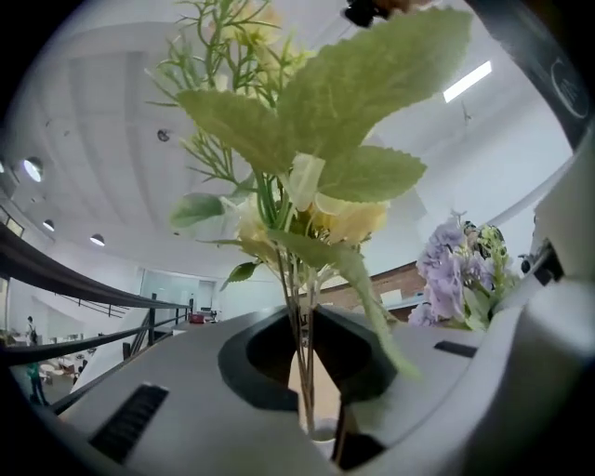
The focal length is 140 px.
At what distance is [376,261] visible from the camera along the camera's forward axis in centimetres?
308.1

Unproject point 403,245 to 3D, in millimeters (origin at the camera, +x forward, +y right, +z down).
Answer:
(2623, 2227, 188)

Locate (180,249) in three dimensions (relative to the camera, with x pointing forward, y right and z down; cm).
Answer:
(446.0, -460.9, 48.3)

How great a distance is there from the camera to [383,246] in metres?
3.002

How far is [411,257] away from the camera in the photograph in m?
2.443

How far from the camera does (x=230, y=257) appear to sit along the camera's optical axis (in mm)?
5444

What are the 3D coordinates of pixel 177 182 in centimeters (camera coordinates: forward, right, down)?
(257.8, -292.2, -130.3)

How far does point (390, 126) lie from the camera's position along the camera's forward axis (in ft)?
5.866

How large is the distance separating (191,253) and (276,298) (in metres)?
3.945

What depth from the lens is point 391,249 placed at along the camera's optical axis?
111.31 inches

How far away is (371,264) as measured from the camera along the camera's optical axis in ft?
10.432

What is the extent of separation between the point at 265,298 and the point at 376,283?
4348 mm

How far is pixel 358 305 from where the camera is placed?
128.36 inches

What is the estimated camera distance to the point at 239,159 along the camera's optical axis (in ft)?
7.779
